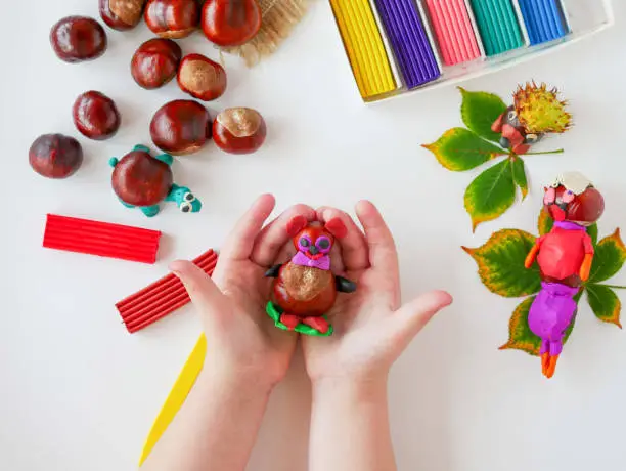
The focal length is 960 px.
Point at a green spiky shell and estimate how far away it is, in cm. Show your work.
Pixel: (541, 110)
Edges: (516, 91), (567, 129)
Apparent size = √((567 - 516)² + (129 - 91)²) = 64 px
Physical size ≈ 3.5 cm
Depth = focal length · physical size / apparent size = 960 · 3.5 / 64 = 52.5 cm
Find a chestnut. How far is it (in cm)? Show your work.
Pixel: (180, 127)
Edges: (150, 135), (210, 119)
Apparent size = √((210 - 150)² + (135 - 119)²) = 62 px
Physical size ≈ 3.4 cm
Depth = focal length · physical size / apparent size = 960 · 3.4 / 62 = 52.6 cm
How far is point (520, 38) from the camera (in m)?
0.537
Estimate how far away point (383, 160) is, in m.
0.555
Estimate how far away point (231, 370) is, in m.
0.494
